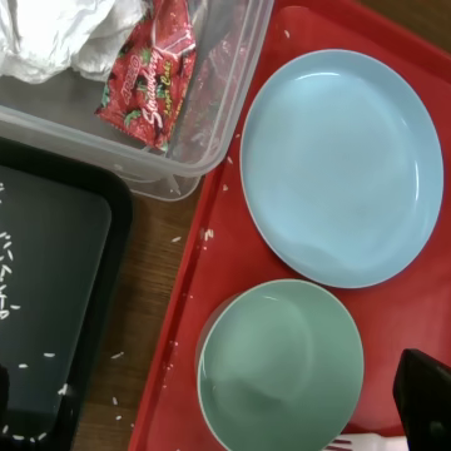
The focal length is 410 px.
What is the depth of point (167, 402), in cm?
28.2
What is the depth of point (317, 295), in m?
0.297
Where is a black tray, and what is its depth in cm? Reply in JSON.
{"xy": [65, 212], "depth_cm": 26.8}
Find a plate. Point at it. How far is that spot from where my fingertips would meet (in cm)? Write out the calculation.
Where the fingertips would meet: at (198, 371), depth ~ 9.5 cm
Plate: at (341, 168), depth ~ 33.1 cm
Ahead = object depth - fingertip depth = 33.1 - 9.5 = 23.6 cm
Right of the fingertips ~ 11.4 cm
Down from the fingertips ~ -8.2 cm
Total distance = sqrt(ahead**2 + right**2 + down**2) = sqrt(23.6**2 + 11.4**2 + (-8.2)**2) = 27.5 cm
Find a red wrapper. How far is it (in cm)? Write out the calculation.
Location: (154, 64)
Edge pixels: (118, 56), (188, 81)
Apparent size = sqrt((188 - 118)**2 + (81 - 56)**2) = 74 px
True size ~ 5.0 cm
Depth = focal length * true size / apparent size = 410 * 5.0 / 74 = 27.7 cm
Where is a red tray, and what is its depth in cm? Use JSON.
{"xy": [432, 311], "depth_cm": 35.6}
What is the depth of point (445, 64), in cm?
35.8
